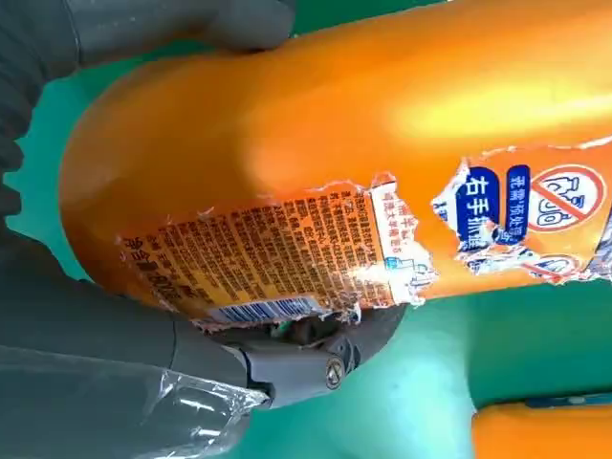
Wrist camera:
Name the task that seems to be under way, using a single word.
Grasping

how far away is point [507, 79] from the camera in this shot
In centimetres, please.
around 9.3 cm

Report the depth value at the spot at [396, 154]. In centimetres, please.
around 9.8 cm

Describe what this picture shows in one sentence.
Dark grey robotic fingers are around an orange cylindrical container with a torn, peeling label printed with Chinese text, above a green surface with another orange object partly visible in the lower right corner.

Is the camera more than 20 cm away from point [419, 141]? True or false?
false

